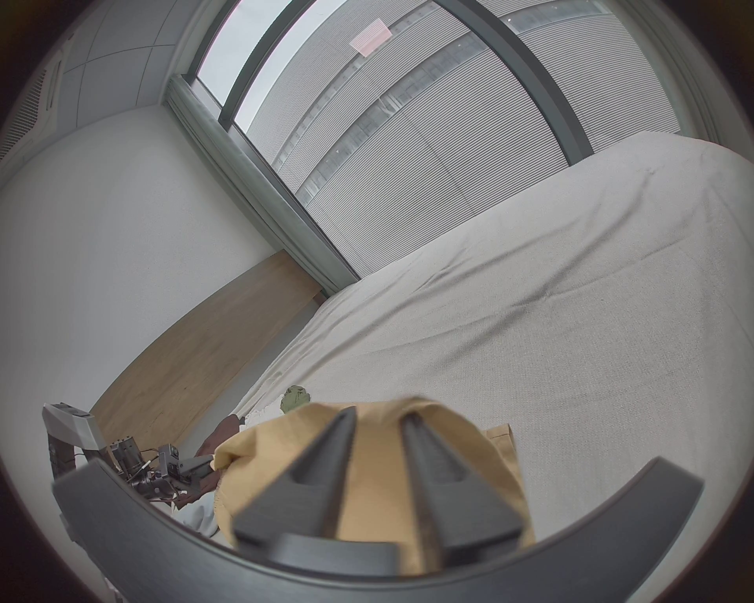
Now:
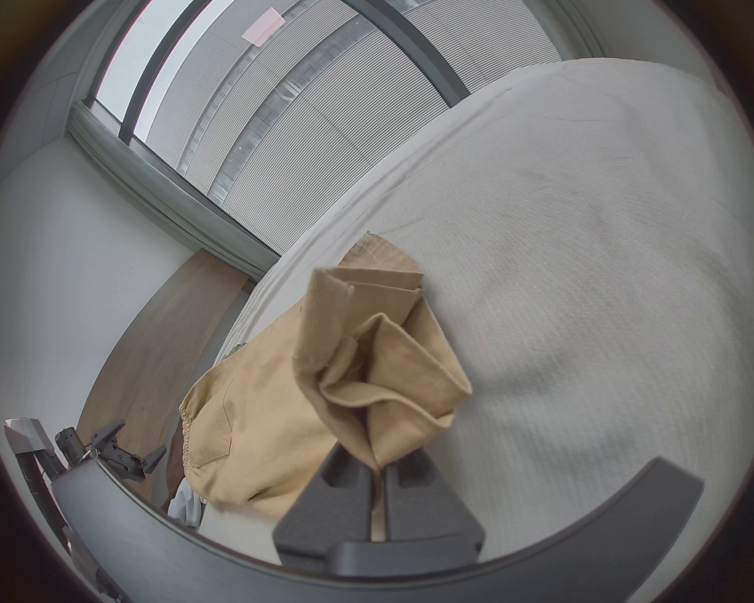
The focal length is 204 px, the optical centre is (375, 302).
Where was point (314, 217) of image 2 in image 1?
[402, 249]
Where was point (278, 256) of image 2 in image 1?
[356, 277]
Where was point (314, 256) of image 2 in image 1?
[406, 334]
